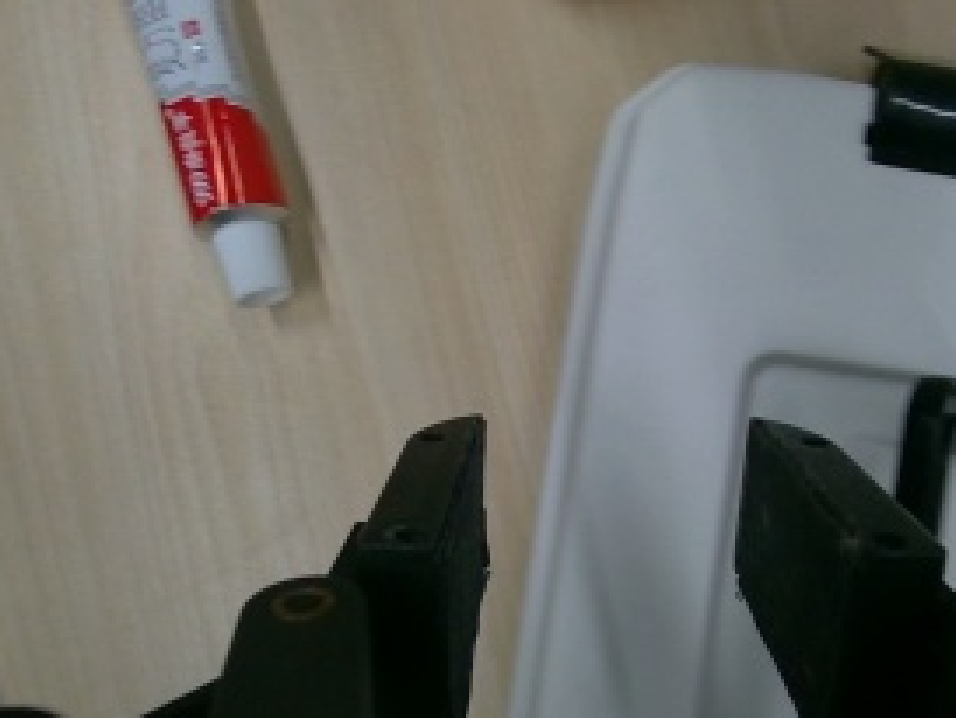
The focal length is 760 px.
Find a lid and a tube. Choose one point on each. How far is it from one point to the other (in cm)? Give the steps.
Lid: pixel (246, 236), depth: about 16.9 cm
Tube: pixel (211, 96), depth: about 16.7 cm
Gap in the image plane: about 3.1 cm
Depth gap = 16.9 - 16.7 = 0.2 cm
Total distance = sqrt(gap in the image plane^2 + depth gap^2) = sqrt(3.1^2 + 0.2^2) = 3.1 cm
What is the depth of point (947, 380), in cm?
15.9
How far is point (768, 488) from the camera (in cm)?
9.7
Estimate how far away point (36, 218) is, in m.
0.185
